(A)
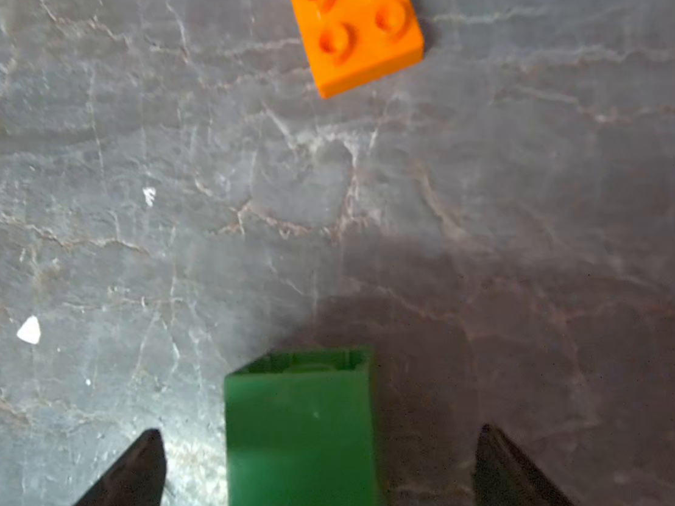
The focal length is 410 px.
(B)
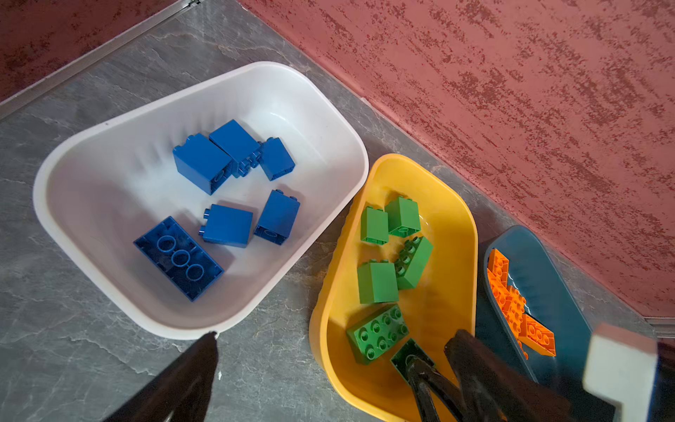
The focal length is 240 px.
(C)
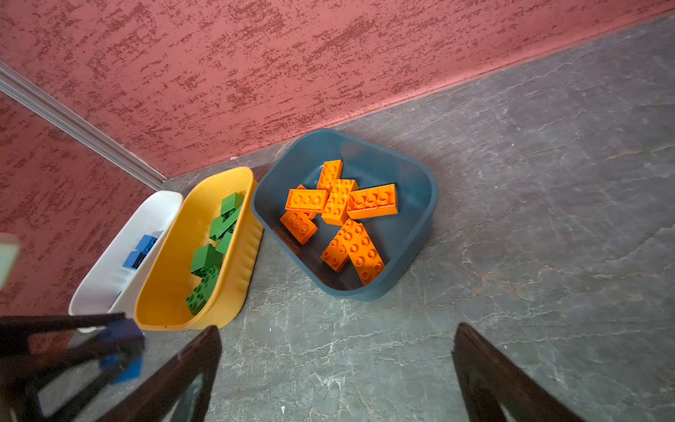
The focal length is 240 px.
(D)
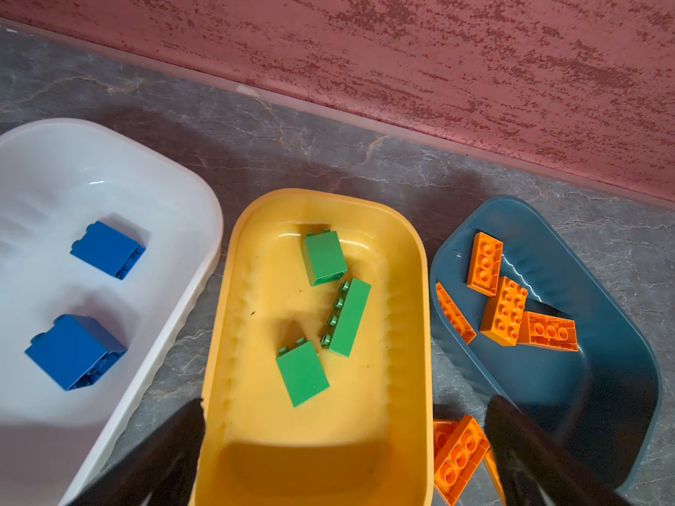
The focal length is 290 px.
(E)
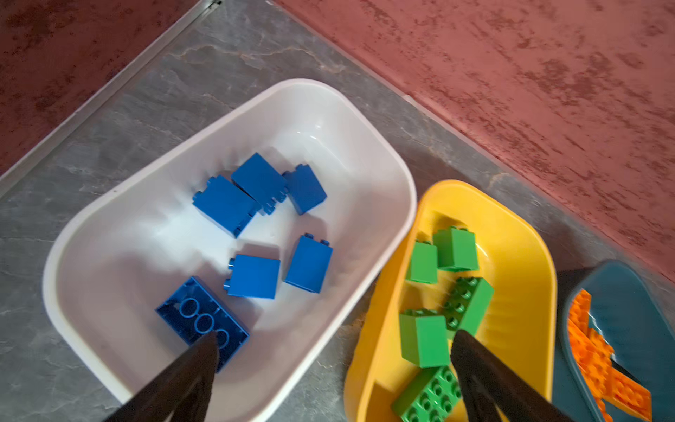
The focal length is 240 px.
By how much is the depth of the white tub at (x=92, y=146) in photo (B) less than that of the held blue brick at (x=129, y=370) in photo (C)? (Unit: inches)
1.4 inches.
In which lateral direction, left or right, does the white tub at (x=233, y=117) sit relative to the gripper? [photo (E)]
Left.
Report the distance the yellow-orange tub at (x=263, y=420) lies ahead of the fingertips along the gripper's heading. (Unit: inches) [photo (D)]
Approx. 3.7 inches.
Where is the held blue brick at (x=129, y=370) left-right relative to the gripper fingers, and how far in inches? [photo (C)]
Left: 6.8 inches.
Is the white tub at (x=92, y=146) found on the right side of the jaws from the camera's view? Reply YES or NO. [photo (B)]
NO.
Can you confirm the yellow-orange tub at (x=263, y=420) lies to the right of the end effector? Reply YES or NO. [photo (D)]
NO.
